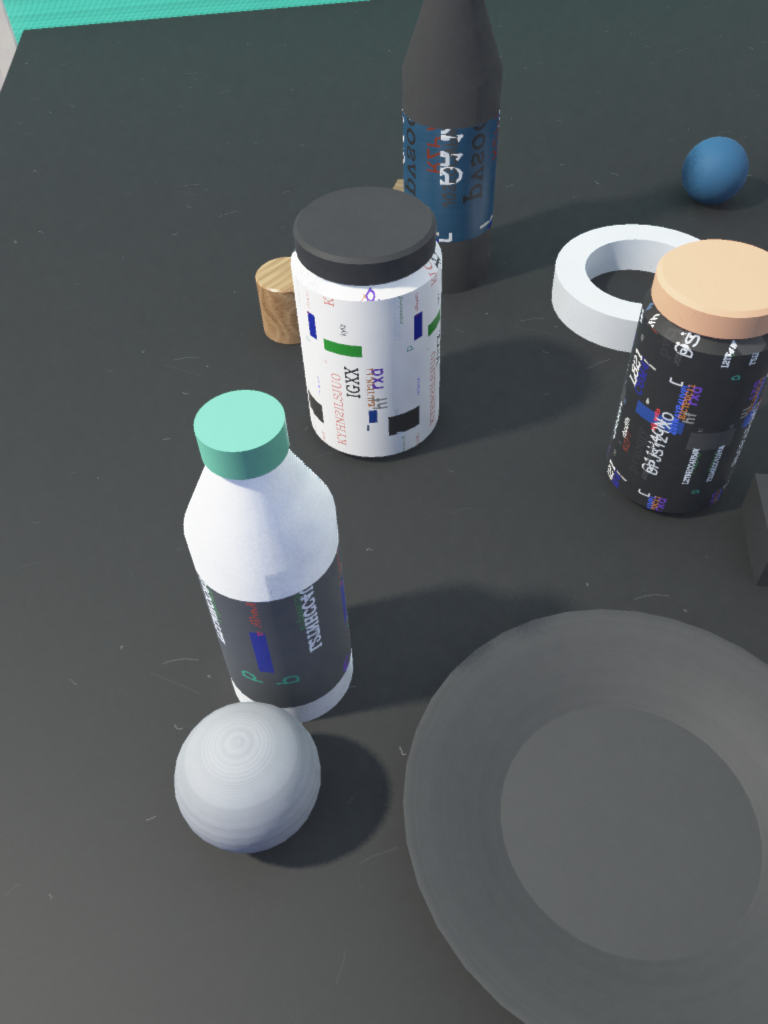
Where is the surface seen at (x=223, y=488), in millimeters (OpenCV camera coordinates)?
(-54, -8, 288)

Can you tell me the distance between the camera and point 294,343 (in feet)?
1.84

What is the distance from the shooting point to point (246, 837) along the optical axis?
313 mm

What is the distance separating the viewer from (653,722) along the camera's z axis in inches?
14.64

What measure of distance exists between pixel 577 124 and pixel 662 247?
9.29 inches

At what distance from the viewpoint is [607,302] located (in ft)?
1.78

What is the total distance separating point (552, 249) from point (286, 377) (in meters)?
0.23

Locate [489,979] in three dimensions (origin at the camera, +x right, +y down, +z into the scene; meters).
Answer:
(0.036, 0.159, 0.291)

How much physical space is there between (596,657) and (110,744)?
21.9 cm

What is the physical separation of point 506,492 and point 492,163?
0.22 m

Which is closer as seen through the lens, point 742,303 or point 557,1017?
point 557,1017

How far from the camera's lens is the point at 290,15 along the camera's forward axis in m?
0.96

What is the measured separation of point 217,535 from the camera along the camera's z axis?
0.972ft

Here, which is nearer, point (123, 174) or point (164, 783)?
point (164, 783)

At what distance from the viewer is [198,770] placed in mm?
314

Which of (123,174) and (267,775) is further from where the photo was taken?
(123,174)

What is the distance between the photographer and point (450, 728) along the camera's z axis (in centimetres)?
35.8
